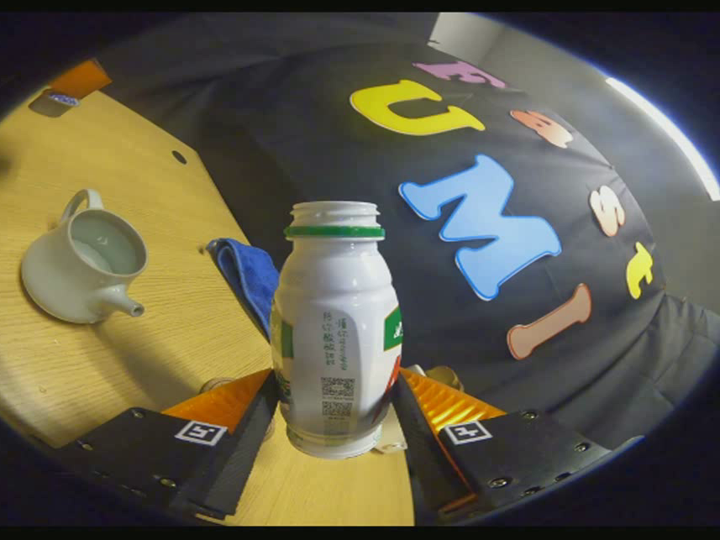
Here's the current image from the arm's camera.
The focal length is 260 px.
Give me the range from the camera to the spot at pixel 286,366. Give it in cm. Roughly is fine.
Depth: 10 centimetres.
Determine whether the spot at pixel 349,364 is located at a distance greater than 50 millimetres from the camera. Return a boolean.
True
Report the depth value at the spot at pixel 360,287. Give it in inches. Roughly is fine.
About 4 inches.
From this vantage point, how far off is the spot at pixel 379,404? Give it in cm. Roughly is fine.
About 11 centimetres.
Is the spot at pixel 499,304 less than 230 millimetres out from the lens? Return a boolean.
False
